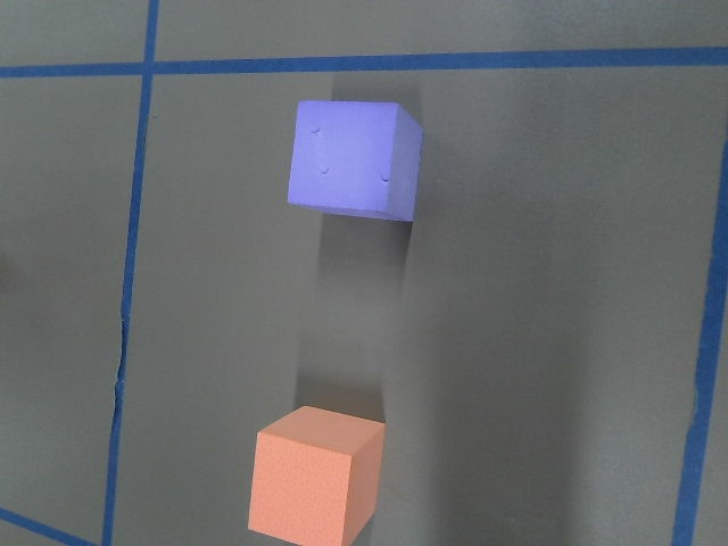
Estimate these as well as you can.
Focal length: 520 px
what is distance of pixel (414,418) to the camera
In centimetres, please. Answer: 34.4 cm
What distance is pixel (551,222) from the camera at? In centimetres, please. Answer: 31.6 cm
What's the distance from my viewpoint to pixel (207,425)? In centimetres, please. Answer: 39.7 cm
